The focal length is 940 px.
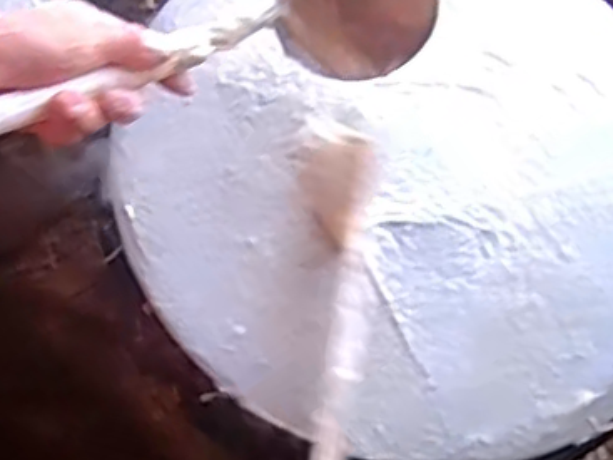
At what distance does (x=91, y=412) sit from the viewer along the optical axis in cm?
130.4

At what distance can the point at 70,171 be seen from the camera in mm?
906

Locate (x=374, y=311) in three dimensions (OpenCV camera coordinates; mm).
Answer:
(37, 47, 582)

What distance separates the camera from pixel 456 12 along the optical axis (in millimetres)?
669

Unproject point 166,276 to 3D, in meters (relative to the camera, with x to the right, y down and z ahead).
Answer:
(-0.087, 0.029, 0.575)

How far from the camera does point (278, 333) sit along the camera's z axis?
0.569 meters

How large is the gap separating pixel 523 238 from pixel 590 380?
0.294 feet

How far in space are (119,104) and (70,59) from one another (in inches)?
1.48

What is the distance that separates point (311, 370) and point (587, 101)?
27.0 cm

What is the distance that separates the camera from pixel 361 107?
0.622 metres

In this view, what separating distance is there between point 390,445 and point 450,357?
64 mm

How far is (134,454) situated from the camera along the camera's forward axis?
1.310 m

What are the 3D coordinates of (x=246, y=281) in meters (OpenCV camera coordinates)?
(-0.039, 0.031, 0.580)

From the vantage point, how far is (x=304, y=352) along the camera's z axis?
565 millimetres

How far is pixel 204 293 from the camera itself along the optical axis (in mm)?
575

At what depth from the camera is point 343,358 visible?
1.767 ft

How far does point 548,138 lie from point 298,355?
0.738ft
